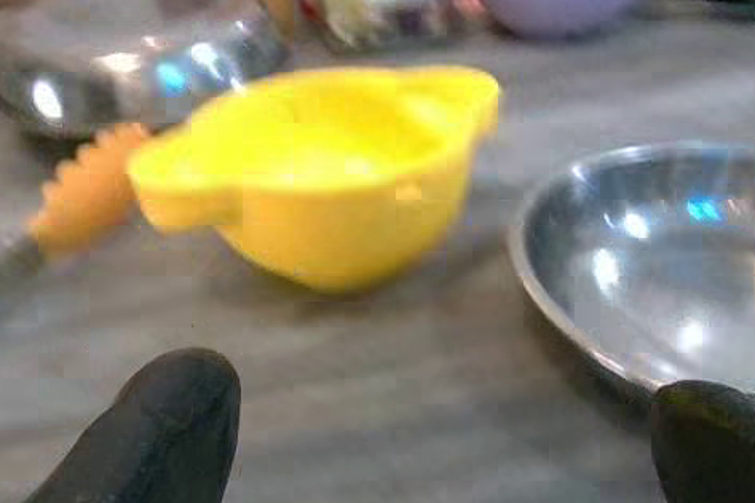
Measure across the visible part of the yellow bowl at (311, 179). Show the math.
True size: about 10.9 cm
Edge pixels: (133, 179), (470, 179)
Size in pixels = 470 - 133 = 337 px
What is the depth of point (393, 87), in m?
0.264
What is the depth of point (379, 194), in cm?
19.9
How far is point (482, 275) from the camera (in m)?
0.242
